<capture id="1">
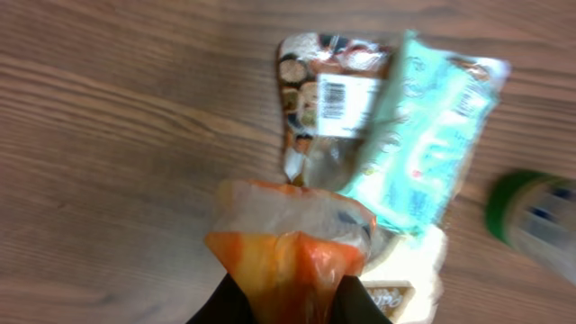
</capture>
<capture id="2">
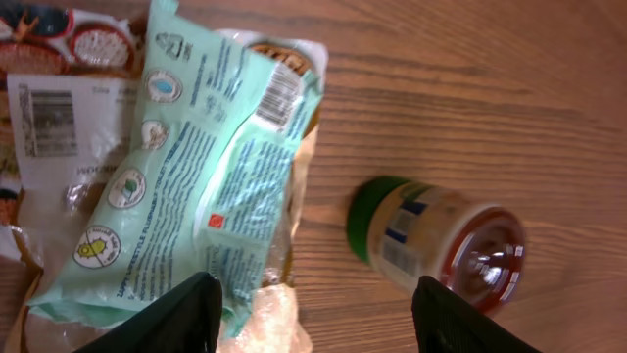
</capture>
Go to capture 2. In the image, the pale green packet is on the left.
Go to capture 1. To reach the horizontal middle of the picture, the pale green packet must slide left.
